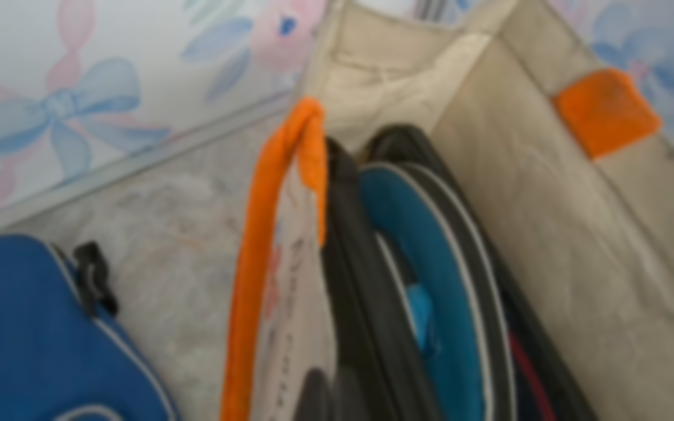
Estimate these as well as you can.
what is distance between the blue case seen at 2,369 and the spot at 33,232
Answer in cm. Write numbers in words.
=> thirteen centimetres
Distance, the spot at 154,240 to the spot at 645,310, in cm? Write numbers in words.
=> thirty-seven centimetres
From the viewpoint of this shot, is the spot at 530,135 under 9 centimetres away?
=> no
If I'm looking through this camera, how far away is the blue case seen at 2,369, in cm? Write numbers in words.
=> twenty-eight centimetres
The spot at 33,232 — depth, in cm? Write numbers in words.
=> thirty-six centimetres
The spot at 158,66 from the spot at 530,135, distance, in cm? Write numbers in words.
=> thirty-five centimetres
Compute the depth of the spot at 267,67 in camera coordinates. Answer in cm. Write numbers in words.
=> forty-six centimetres
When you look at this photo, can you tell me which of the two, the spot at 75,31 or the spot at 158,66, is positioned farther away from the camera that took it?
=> the spot at 158,66
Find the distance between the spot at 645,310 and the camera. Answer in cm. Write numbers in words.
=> eighteen centimetres
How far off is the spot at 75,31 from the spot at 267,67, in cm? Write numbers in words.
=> twenty-one centimetres
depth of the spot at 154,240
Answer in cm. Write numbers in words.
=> thirty-seven centimetres
